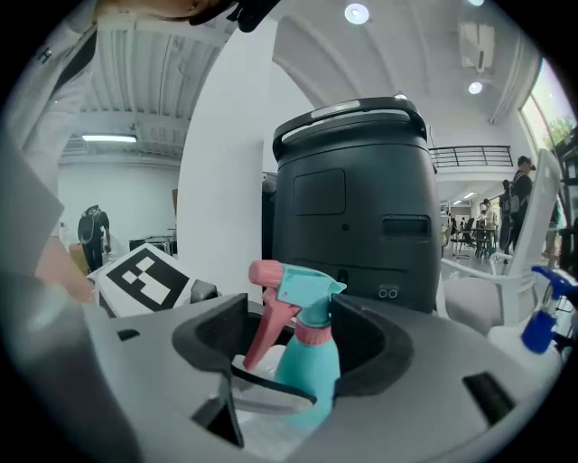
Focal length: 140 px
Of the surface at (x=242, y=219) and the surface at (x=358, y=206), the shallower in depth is the surface at (x=358, y=206).
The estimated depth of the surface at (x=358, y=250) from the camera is 0.31 m.
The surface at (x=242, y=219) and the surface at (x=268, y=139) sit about 0.32 m from each other.
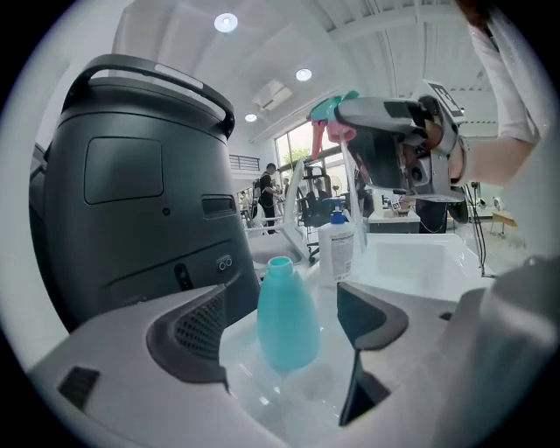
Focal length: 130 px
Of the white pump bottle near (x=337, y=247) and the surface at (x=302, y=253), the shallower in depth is the white pump bottle near (x=337, y=247).
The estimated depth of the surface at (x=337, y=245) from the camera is 0.26 m.
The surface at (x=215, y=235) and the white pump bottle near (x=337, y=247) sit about 0.29 m from each other.
